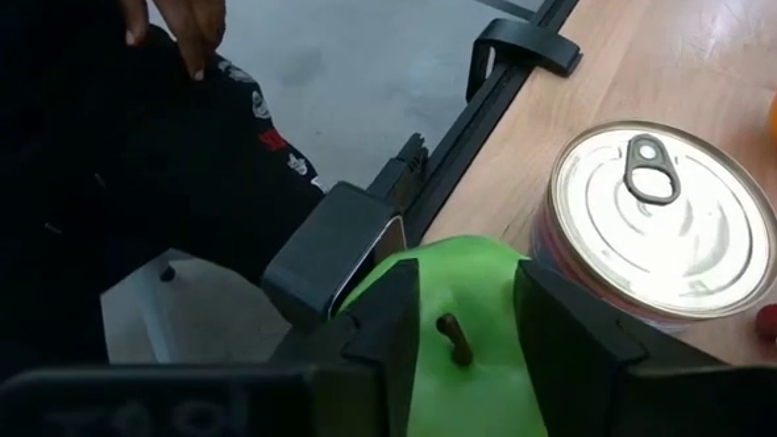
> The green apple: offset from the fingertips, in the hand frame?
Right 1 mm, then down 22 mm, then back 18 mm
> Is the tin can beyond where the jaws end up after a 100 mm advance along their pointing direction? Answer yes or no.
No
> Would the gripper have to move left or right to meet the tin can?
Right
